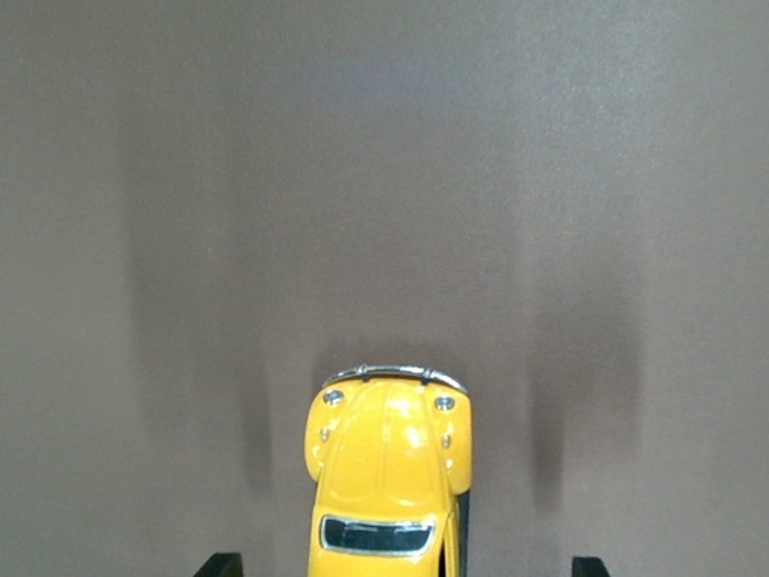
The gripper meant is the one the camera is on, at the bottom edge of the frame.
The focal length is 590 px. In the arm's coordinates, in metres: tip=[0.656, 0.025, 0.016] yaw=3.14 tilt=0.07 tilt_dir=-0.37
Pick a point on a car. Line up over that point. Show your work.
Car: at (386, 539)
Going straight down, the gripper lands at: (413, 571)
Gap right in the picture ≈ -0.006 m
Gap up in the picture ≈ 0.013 m
Picture right, in the arm's axes = (cos(yaw), sin(yaw)) = (cos(3.14), sin(3.14)) = (-1.000, 0.002)
Picture up, in the arm's axes = (-sin(yaw), cos(yaw)) = (-0.002, -1.000)
Move = gap right × picture right + gap up × picture up = -0.006 × (-1.000, 0.002) + 0.013 × (-0.002, -1.000) = (0.006, -0.013) m
Goal = tip + move = (0.656, 0.025) + (0.006, -0.013) = (0.662, 0.012) m
Length of the move = √(0.006² + (-0.013)²) = 0.014 m
Lined up to begin with (within 0.02 m)? 0.014 < 0.02, so yes
